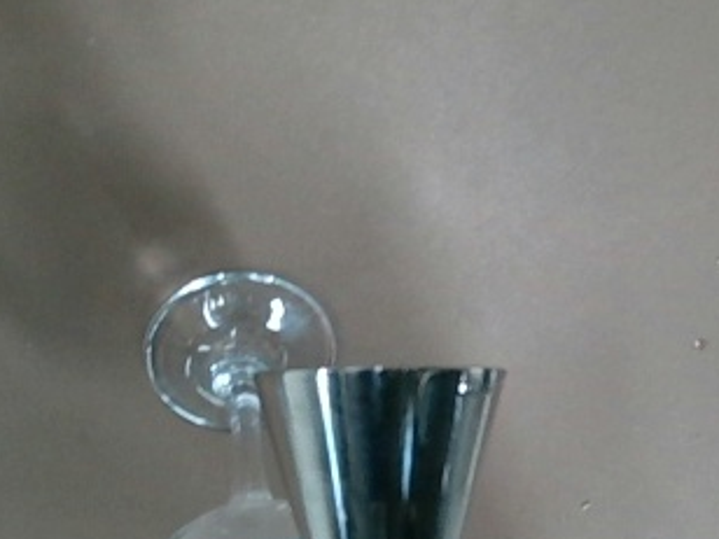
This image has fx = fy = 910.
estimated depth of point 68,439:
0.349 meters
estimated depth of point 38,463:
0.353 meters
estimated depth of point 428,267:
0.335 meters
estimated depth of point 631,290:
0.352 meters
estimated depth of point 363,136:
0.308 meters
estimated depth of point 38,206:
0.304 meters
